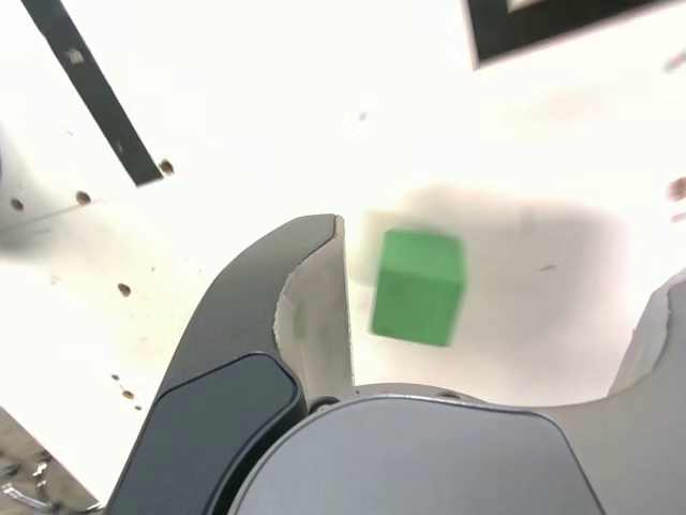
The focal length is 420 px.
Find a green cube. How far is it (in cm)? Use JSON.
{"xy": [419, 287], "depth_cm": 19.2}
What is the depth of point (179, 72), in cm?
20.0
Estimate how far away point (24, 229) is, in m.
0.27
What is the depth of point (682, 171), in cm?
18.2
